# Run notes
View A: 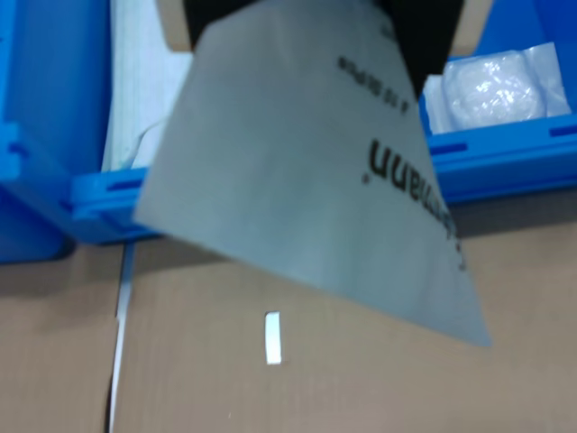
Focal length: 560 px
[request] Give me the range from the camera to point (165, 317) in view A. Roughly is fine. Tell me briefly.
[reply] 304 mm.
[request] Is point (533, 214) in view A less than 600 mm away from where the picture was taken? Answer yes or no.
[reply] Yes.
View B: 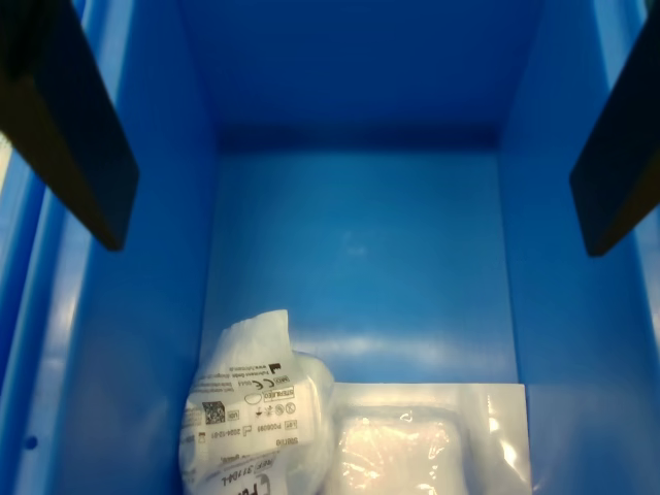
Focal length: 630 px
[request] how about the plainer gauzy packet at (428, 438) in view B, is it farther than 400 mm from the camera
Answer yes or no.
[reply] No.
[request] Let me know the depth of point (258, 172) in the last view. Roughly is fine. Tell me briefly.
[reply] Close to 294 mm.
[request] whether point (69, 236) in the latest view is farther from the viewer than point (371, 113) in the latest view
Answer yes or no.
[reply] No.
